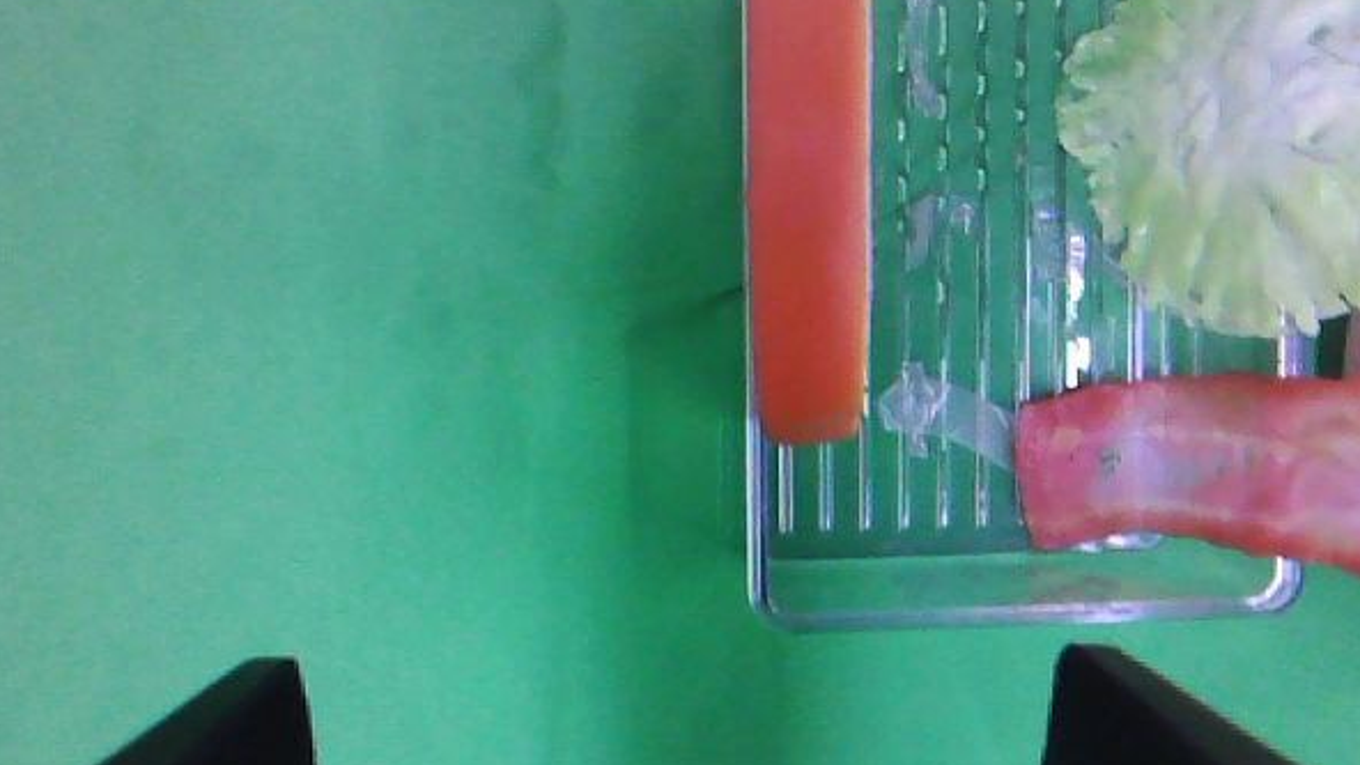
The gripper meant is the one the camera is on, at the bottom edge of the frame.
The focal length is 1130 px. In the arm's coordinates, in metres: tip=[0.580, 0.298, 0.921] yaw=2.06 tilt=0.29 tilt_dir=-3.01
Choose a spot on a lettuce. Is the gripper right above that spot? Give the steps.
Lettuce: pixel (1239, 111)
Spot straight below the gripper: (590, 485)
Error right in the image ~ 0.146 m
Error up in the image ~ 0.096 m
Image right, in the arm's axes = (cos(yaw), sin(yaw)) = (cos(2.06), sin(2.06)) = (-0.470, 0.883)
Image up, in the arm's axes = (-sin(yaw), cos(yaw)) = (-0.883, -0.470)
Move = error right * image right + error up * image up = 0.146 * (-0.470, 0.883) + 0.096 * (-0.883, -0.470) = (-0.153, 0.084) m
New position = tip + move = (0.580, 0.298) + (-0.153, 0.084) = (0.427, 0.382) m
Distance to move = sqrt((-0.153)**2 + 0.084**2) = 0.175 m
Lined up (within 0.02 m)? 0.175 >= 0.02, so no
